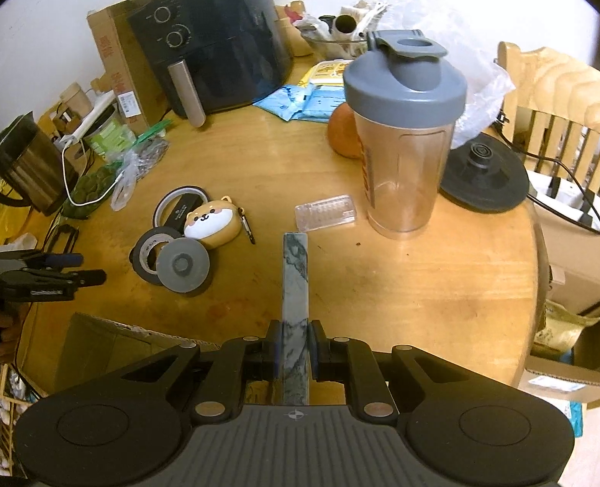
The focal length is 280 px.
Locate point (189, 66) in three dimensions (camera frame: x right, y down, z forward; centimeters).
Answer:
(-19.5, -31.9, 41.6)

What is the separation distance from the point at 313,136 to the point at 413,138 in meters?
0.263

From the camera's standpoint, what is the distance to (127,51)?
38.8 centimetres

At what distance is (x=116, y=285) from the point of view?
0.348m

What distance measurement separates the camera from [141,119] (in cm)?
51.0

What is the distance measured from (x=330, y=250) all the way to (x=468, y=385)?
0.247 metres

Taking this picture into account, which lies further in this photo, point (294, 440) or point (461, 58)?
point (461, 58)

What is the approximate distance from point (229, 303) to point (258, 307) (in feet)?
0.113

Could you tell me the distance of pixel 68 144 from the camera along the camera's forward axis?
0.407 metres

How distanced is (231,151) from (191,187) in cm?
10.2

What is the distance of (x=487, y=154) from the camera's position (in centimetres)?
28.3

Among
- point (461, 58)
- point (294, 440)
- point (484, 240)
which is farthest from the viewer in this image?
point (461, 58)

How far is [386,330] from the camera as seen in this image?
0.813 feet

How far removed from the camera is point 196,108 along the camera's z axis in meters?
0.437

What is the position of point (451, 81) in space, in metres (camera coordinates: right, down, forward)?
(0.098, -0.106, 0.146)

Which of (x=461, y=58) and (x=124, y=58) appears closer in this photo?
(x=461, y=58)

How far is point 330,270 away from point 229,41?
417 millimetres

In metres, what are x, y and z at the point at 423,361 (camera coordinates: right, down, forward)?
(0.039, 0.037, 0.079)

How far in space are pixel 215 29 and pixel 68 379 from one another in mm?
546

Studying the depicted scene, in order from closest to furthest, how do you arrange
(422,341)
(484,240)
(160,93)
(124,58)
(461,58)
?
(422,341), (484,240), (461,58), (124,58), (160,93)

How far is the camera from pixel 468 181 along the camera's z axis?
29.3cm

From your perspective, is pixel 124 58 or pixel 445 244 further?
pixel 124 58

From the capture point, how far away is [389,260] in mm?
284
